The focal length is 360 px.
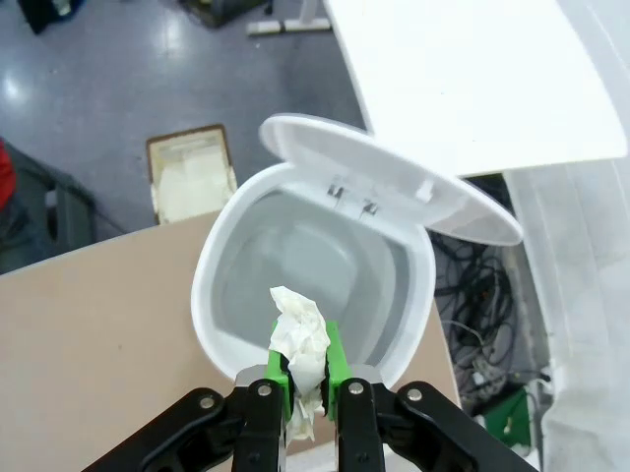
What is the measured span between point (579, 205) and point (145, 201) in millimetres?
1553

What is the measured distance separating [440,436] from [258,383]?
54 millimetres

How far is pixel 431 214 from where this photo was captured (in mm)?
155

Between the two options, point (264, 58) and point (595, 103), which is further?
point (264, 58)

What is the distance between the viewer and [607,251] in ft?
3.140

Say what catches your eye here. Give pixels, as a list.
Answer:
- open white bin [295, 246]

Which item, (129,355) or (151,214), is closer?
(129,355)

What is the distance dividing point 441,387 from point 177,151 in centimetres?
100.1

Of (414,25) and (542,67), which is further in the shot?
(542,67)

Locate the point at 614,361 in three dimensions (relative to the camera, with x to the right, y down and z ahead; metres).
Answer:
(1.115, 0.435, 0.943)

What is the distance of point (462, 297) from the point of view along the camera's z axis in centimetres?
130.5

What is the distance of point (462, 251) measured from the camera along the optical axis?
1336 mm

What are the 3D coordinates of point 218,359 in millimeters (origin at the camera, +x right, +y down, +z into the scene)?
(-50, 58, 172)

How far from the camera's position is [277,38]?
1.354m

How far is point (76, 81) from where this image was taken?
3.695 ft

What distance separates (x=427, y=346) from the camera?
1.114 feet

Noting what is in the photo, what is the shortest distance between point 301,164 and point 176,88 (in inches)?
51.13

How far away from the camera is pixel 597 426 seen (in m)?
0.951
